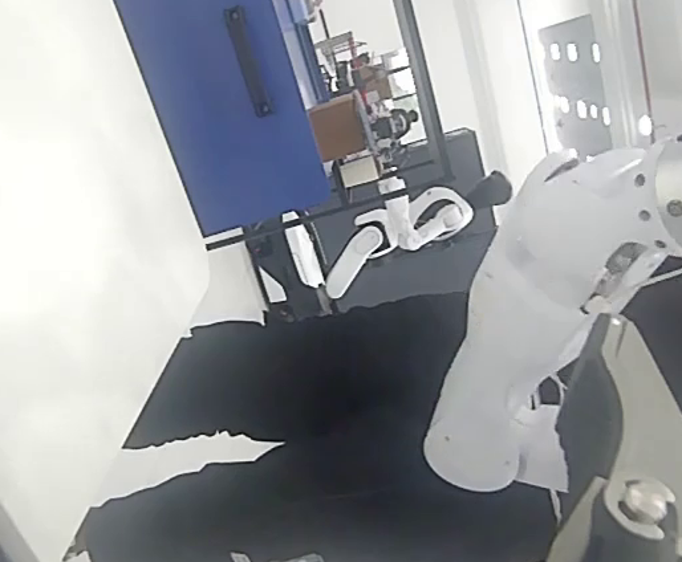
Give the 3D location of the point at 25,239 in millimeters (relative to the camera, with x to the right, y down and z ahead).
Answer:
(-201, -27, 390)

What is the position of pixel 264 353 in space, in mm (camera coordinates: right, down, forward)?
(-124, 117, 1025)

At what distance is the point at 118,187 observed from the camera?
551 mm

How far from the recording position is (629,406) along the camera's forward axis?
10.3 cm

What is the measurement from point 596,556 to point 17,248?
1.260ft

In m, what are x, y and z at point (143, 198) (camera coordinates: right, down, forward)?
(-0.191, -0.081, 0.606)

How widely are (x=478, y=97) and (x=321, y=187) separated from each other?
7.002 metres

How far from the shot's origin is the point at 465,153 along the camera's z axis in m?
4.016

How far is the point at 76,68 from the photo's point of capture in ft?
1.741

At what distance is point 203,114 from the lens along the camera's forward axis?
0.817 m

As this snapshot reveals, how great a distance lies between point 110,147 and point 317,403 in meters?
0.557

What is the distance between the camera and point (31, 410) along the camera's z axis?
0.351 m

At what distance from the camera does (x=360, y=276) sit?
386.9cm

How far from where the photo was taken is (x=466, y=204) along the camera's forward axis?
11.812 feet

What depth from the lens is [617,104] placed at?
726.4cm
